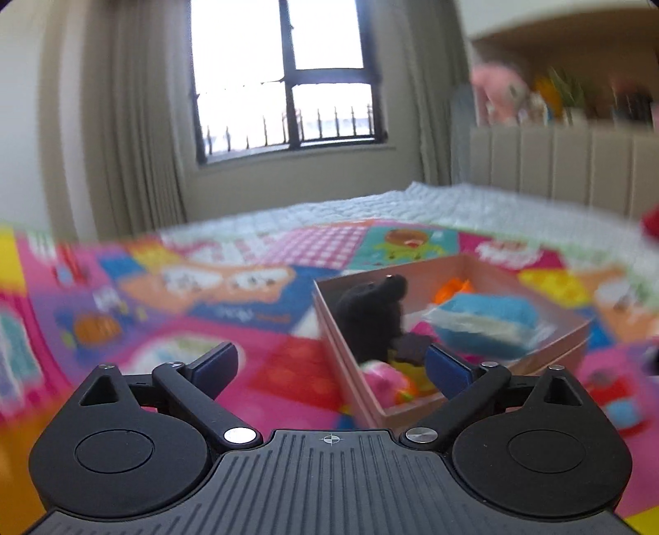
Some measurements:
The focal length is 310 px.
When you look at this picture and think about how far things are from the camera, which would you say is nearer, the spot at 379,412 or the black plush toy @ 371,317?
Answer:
The spot at 379,412 is closer to the camera.
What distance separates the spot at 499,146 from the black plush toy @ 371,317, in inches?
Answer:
I'd say 54.6 inches.
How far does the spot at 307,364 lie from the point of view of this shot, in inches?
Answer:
Its depth is about 11.6 inches.
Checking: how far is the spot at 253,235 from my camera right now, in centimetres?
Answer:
Estimated at 77.8 centimetres.
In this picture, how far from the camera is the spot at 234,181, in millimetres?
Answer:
1912 millimetres, roughly.
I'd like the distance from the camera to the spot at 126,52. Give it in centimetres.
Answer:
Maybe 128.4 centimetres.
